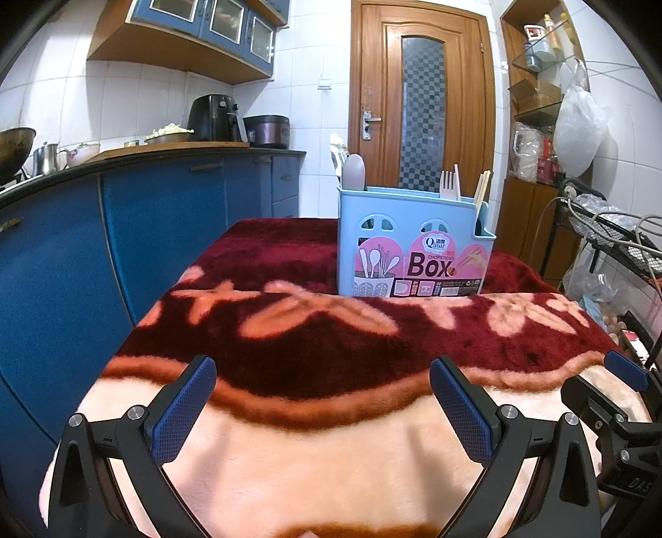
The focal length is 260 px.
The picture puts the surface at (143, 363) at a depth of 160 mm.
As for the surface at (356, 348) and the surface at (393, 279), the farther away is the surface at (393, 279).
Of the surface at (326, 401) and the surface at (211, 281), the one in front from the camera's view is the surface at (326, 401).
The direct distance between the surface at (356, 348) and the surface at (129, 154) works out to 577 mm.
Measured point to point, the surface at (143, 363) and the surface at (393, 279) are 253 mm apart.
The picture puts the surface at (129, 154) at a depth of 371 mm.
The surface at (513, 311) sits 241 mm from the camera.
As the crow flies, the surface at (513, 311) to the surface at (211, 281) is 375 mm.
